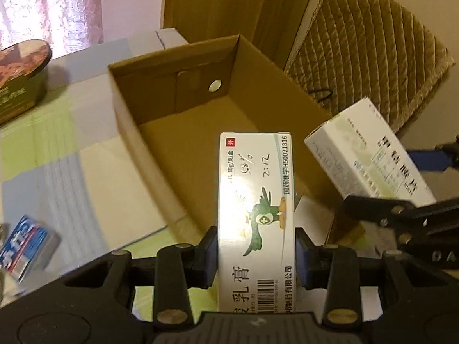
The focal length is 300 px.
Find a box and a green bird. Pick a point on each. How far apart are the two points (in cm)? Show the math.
Box: pixel (256, 194), depth ≈ 13.7 cm
Green bird: pixel (263, 214), depth ≈ 13.4 cm
Gap in the image plane ≈ 0.9 cm
Depth gap = 13.7 - 13.4 = 0.3 cm
Straight-line distance = sqrt(gap in the image plane^2 + depth gap^2) = sqrt(0.9^2 + 0.3^2) = 0.9 cm
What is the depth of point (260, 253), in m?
0.128
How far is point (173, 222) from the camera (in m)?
0.303
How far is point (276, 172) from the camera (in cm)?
14.0
